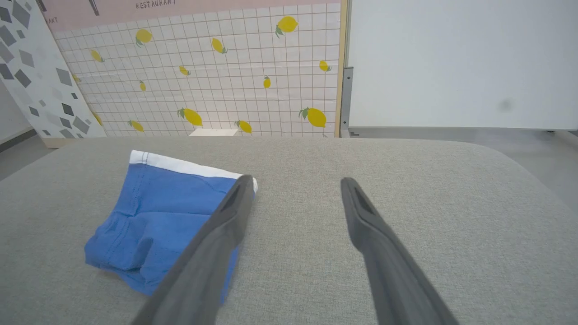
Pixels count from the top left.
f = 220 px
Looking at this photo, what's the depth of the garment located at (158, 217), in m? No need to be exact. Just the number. 0.23
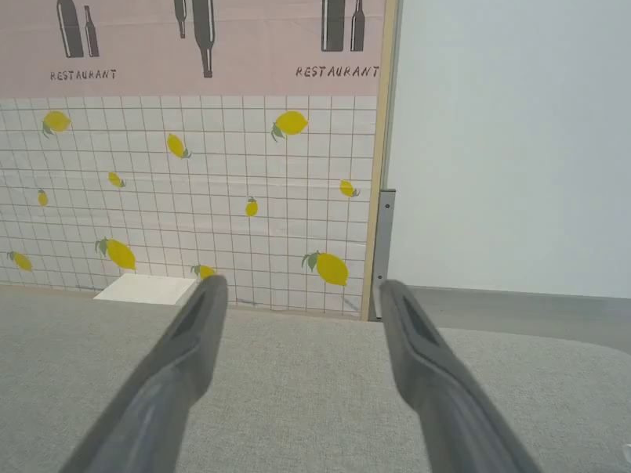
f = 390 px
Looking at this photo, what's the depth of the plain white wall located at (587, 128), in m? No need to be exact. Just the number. 0.97
